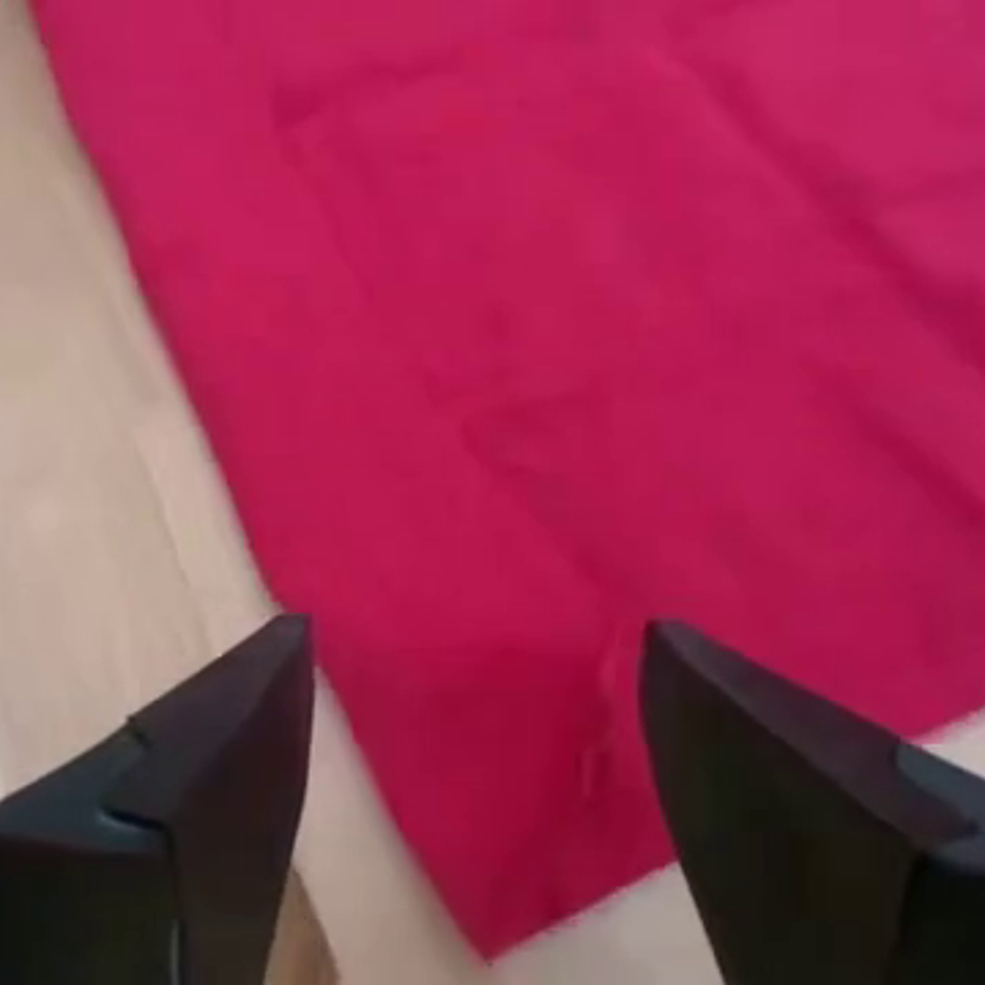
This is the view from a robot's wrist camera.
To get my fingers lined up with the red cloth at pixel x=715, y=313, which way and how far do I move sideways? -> 6.9 cm to the right
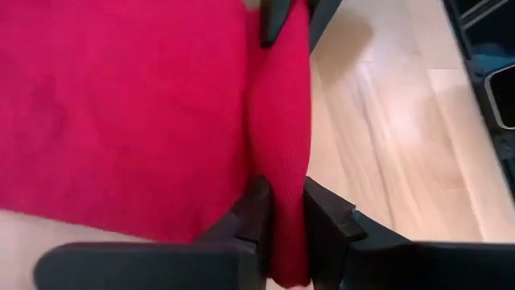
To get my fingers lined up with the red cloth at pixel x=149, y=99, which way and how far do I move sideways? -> 6.3 cm to the left
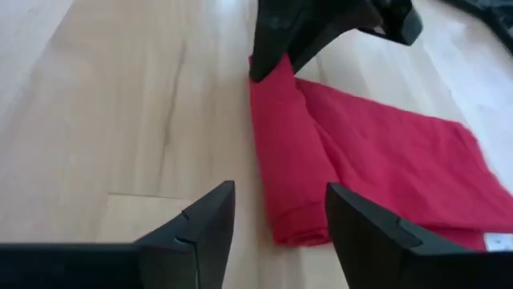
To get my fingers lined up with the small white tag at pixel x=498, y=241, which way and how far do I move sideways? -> 17.8 cm to the right
